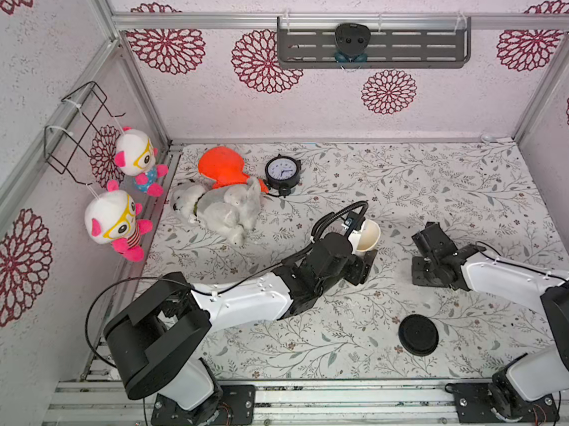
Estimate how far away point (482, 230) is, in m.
1.026
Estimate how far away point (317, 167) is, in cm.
117.1
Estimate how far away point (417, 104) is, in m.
1.184
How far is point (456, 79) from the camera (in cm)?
111.4
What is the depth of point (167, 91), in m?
1.120
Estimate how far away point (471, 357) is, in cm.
81.9
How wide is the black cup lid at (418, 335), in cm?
9.5
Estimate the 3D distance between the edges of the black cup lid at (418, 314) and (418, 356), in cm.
9.1
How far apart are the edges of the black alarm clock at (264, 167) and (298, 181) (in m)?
0.112
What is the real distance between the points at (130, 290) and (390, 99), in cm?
90.4
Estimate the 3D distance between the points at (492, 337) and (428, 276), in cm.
21.8
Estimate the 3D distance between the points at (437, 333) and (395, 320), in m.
0.095
